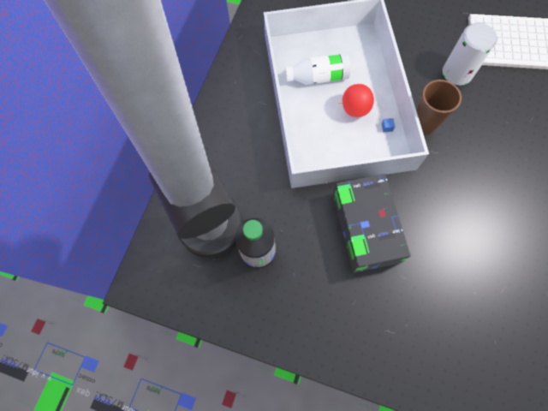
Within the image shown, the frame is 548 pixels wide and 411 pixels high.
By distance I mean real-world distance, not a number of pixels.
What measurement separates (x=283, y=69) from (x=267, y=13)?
12.1cm

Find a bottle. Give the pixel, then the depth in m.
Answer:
[320, 69], 0.887 m

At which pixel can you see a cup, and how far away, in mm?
[439,100], 853 mm

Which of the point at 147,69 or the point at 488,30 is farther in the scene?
the point at 488,30

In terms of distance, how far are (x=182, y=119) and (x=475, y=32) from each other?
679 millimetres

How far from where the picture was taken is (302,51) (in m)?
0.96

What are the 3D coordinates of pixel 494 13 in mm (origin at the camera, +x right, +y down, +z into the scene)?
(516, -450, 989)

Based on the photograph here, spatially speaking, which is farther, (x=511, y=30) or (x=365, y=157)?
(x=511, y=30)

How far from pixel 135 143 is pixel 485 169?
71.5cm

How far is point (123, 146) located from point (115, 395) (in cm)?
78.3

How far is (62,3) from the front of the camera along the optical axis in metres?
0.26

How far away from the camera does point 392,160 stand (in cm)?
79.9

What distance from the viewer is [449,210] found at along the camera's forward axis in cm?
83.7

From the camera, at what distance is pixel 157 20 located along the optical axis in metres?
0.31

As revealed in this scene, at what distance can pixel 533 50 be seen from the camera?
0.93 metres

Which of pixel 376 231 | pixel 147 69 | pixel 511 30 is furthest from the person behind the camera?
pixel 511 30

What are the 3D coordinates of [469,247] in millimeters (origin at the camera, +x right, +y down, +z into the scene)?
(376, 81, 812)

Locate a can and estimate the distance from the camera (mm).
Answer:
(469, 53), 833 mm

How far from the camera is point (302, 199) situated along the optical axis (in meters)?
0.85

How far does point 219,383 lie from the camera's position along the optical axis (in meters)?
1.34
